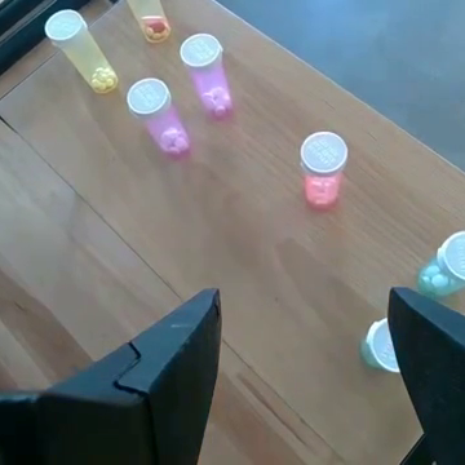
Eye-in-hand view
Could you estimate how far the pink medicine bottle seen at <322, 147> is from the camera? Give it in centimeters.
Answer: 23.8 centimetres
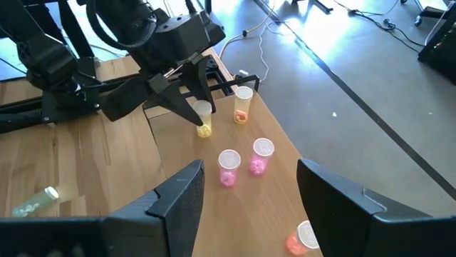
Could you estimate how far the white cap seen at <229, 157> is from the camera? Give it in centimeters.
Answer: 27.4 centimetres
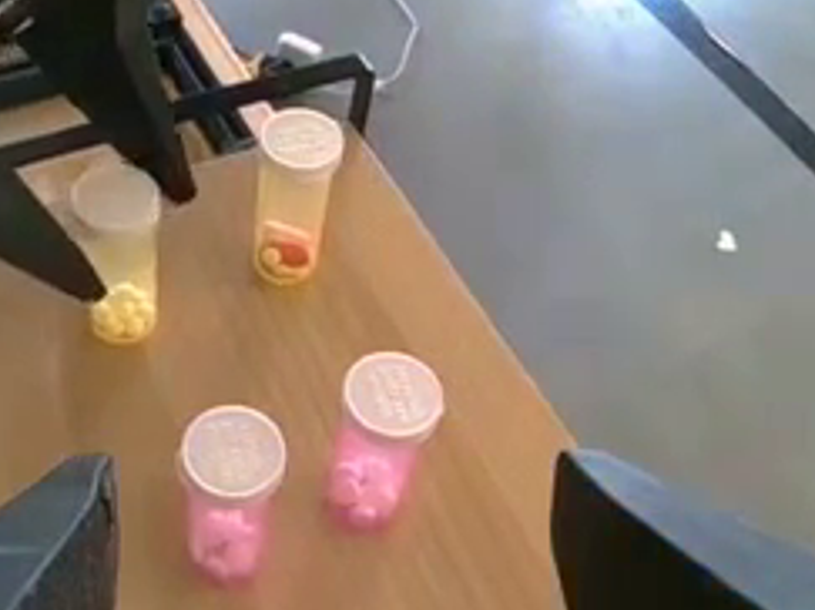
Could you estimate how far the white cap seen at <233, 454> is from the camera? Give it in centimeters.
Answer: 27.3 centimetres
